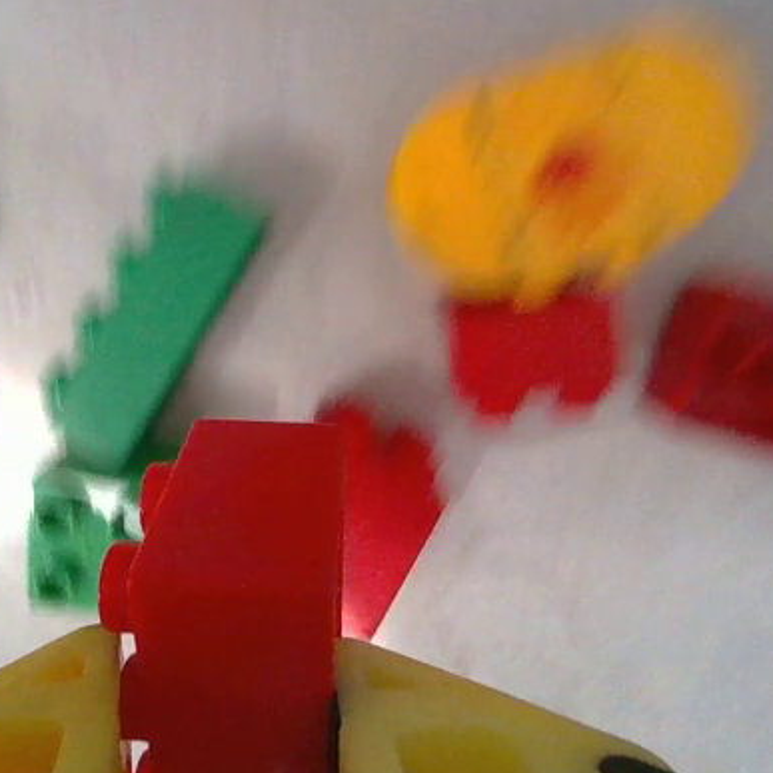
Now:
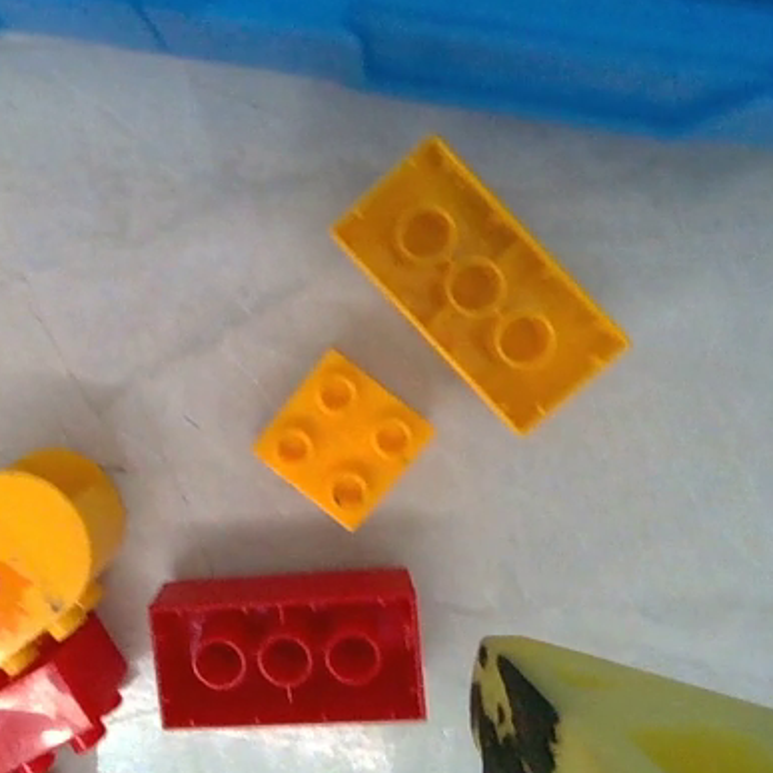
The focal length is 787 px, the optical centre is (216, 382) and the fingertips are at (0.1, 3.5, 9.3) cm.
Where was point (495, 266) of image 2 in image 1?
out of view
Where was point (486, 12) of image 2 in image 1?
out of view
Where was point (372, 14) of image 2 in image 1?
out of view
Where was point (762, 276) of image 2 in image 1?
out of view
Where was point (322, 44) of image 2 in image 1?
out of view
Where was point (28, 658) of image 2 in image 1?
[557, 290]
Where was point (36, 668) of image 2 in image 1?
[556, 308]
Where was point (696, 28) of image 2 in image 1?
out of view
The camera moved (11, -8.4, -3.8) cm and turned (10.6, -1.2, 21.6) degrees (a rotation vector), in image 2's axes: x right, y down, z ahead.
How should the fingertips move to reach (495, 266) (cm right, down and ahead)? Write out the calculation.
Same point in image 1: out of view, so can't triangulate
Estimated depth ≈ 17.4 cm
Right of the camera = (x − centre x) × depth ÷ focal length = (495 − 216) × 17.4 ÷ 787 = 6.2 cm
Down from the camera = (y − centre y) × depth ÷ focal length = (266 − 382) × 17.4 ÷ 787 = -2.6 cm
From the fingertips = (right, down, depth) − fingertips = (6.2, -2.6, 17.4) − (0.1, 3.5, 9.3) = (6.1, -6.1, 8.1) cm
Between the fingers? no
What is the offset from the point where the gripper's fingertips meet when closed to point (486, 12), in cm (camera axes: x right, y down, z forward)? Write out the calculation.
Same point in image 1: out of view, so can't triangulate
Estimated depth ≈ 13.6 cm
Right of the camera = (x − centre x) × depth ÷ focal length = (486 − 216) × 13.6 ÷ 787 = 4.7 cm
Down from the camera = (y − centre y) × depth ÷ focal length = (12 − 382) × 13.6 ÷ 787 = -6.4 cm
From the fingertips = (right, down, depth) − fingertips = (4.7, -6.4, 13.6) − (0.1, 3.5, 9.3) = (4.6, -9.9, 4.3) cm
Between the fingers? no
